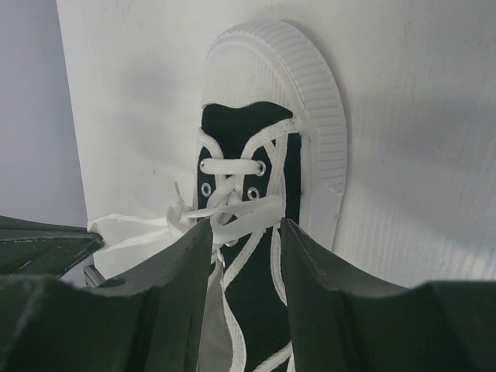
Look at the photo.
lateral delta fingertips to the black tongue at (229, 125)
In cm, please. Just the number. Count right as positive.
-1.0
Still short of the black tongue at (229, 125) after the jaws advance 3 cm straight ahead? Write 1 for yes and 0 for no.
1
